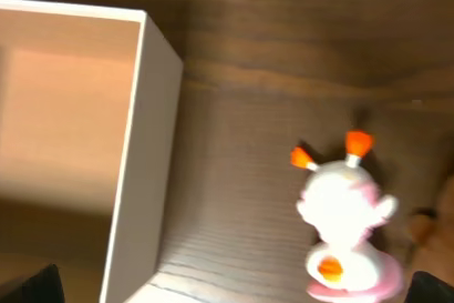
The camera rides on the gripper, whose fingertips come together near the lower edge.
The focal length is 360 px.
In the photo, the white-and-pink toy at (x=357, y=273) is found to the right of the gripper.
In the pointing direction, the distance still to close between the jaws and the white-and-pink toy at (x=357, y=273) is 120mm.
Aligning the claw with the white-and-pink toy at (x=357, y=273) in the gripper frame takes 85mm to the right and 97mm down.
